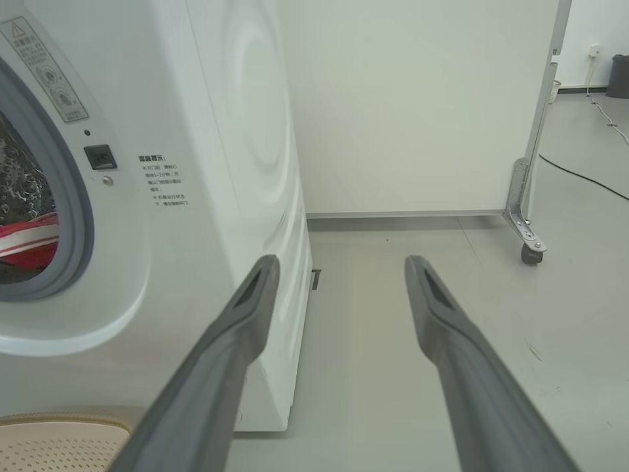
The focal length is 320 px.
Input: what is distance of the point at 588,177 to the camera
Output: About 122.9 cm.
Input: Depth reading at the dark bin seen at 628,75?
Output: About 220.3 cm.
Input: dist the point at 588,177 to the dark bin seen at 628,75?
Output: About 177.9 cm.
